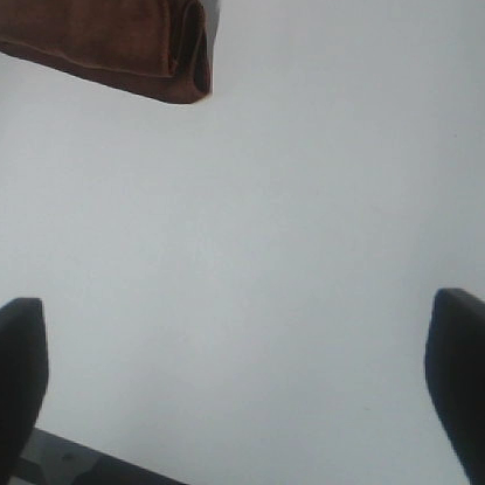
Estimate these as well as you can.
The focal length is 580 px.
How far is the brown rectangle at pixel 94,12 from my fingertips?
approx. 13.1 in
